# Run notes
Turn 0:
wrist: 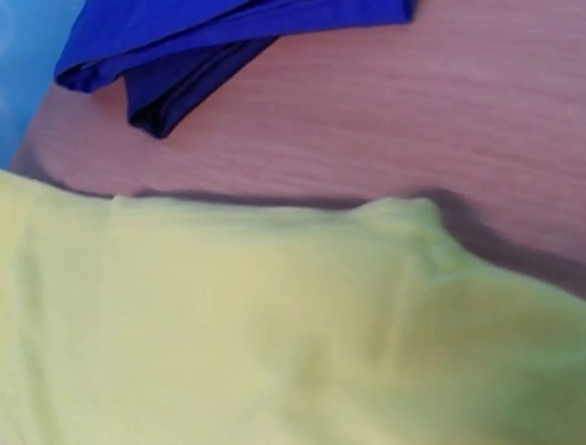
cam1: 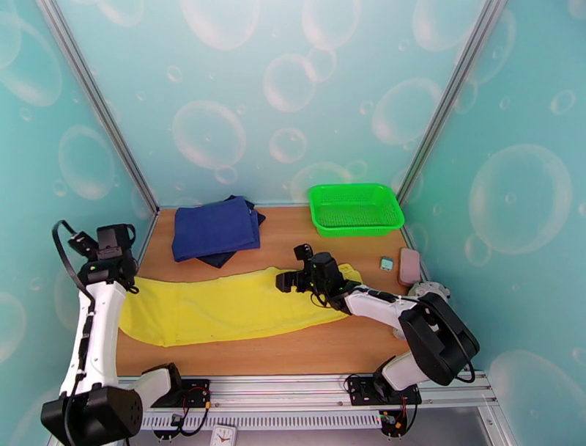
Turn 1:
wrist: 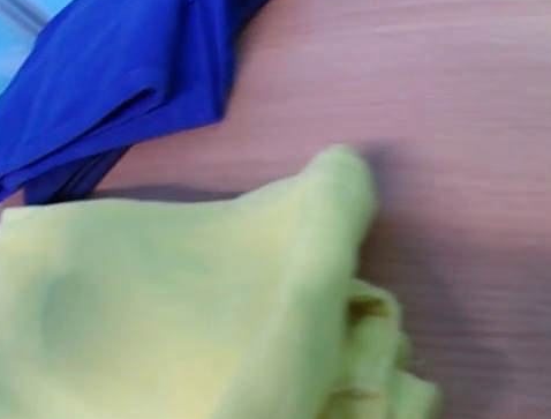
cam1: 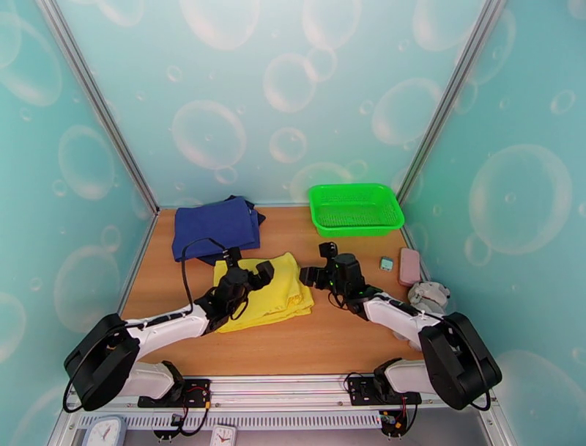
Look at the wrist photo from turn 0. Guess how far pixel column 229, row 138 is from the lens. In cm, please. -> 29.3
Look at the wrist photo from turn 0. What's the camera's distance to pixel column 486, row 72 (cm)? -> 20.8
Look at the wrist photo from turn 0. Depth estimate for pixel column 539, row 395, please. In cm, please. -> 13.7
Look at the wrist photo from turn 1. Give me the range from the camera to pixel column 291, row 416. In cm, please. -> 14.2
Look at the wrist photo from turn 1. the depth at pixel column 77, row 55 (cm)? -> 39.3
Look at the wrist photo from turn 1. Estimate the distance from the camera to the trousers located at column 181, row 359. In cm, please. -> 21.1
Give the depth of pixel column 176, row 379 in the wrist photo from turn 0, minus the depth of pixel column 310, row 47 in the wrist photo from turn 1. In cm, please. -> -7.5
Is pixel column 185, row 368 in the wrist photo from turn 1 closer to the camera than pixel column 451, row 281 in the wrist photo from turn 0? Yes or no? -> no
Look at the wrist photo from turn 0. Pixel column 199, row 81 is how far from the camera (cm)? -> 31.9
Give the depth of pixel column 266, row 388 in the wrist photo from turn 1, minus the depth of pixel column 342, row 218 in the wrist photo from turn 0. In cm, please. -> -6.5
